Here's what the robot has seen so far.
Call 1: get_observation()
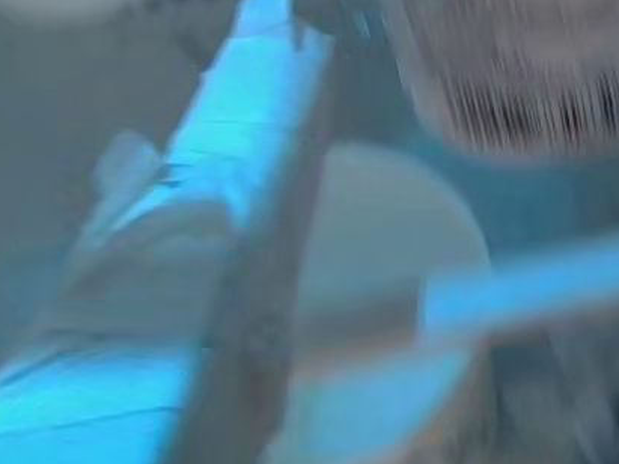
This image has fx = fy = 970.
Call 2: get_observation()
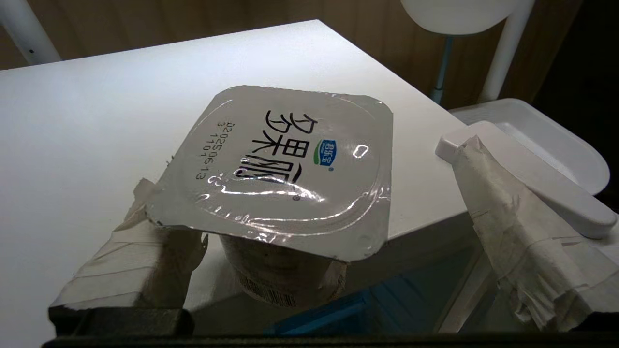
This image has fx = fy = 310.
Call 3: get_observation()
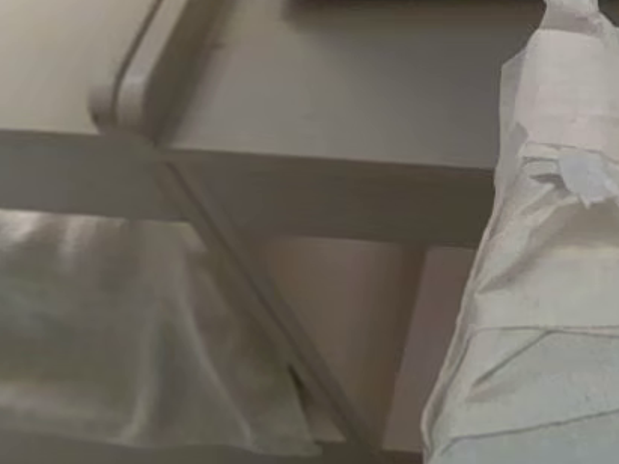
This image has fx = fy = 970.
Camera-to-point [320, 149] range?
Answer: 50.4 cm.
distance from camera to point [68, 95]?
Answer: 57.0 cm.
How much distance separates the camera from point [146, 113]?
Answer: 52.9 cm.
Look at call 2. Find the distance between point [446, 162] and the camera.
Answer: 17.8 cm.
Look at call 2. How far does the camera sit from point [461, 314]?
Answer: 20.2 cm.
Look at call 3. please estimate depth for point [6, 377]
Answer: 109.3 cm.
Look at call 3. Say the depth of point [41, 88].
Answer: 57.9 cm.
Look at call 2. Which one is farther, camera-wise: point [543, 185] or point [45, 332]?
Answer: Point [543, 185].
